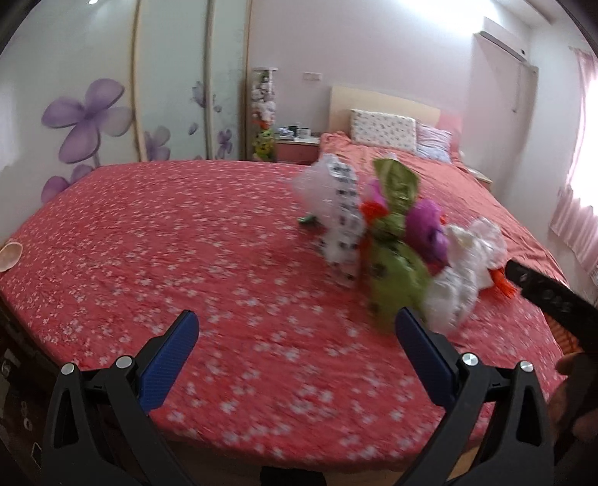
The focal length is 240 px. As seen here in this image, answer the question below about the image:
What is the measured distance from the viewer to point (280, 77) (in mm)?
2016

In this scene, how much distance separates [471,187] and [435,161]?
55.5cm

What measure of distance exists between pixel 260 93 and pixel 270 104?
158 mm

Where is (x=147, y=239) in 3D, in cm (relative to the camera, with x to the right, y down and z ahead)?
(-22.4, -0.6, 30.0)

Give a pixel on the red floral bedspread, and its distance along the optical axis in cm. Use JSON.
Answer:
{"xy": [184, 242], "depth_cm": 30.0}

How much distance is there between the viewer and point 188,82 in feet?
3.79

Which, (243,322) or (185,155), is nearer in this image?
(243,322)

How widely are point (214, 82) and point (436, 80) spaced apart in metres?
2.24

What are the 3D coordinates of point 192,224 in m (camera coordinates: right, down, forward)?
(-0.163, -0.029, 0.336)

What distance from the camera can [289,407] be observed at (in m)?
0.15

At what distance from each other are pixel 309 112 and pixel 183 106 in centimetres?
141.1

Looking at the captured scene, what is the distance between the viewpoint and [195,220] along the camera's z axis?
34.5 centimetres

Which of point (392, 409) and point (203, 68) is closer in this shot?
point (392, 409)

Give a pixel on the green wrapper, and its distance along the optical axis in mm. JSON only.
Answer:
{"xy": [394, 277], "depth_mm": 215}

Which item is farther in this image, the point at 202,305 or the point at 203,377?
the point at 202,305

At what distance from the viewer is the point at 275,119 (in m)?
2.28

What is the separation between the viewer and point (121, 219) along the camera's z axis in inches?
13.31

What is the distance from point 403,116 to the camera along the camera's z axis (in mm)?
1957

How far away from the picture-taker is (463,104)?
1.86 metres
